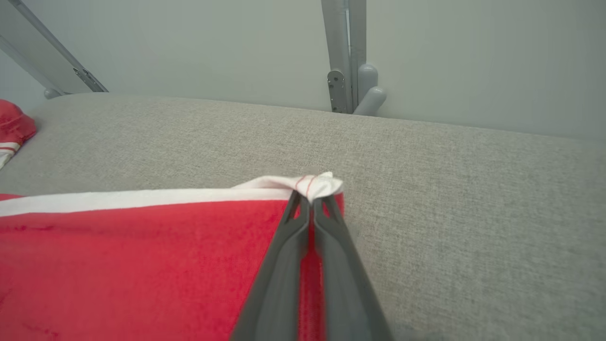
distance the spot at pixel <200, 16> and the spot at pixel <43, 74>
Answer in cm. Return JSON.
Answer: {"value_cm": 75.3}
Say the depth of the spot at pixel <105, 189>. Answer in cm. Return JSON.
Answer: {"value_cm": 19.6}
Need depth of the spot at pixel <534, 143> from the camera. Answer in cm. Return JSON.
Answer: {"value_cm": 16.6}
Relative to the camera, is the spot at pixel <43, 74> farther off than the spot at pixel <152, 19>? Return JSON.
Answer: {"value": true}
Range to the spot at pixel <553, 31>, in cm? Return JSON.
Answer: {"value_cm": 30.0}
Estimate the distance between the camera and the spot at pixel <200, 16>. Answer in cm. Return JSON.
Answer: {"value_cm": 49.1}
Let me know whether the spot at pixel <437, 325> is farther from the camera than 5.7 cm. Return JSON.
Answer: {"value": true}
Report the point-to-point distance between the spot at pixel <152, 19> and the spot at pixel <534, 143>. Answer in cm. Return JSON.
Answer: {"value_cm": 73.8}
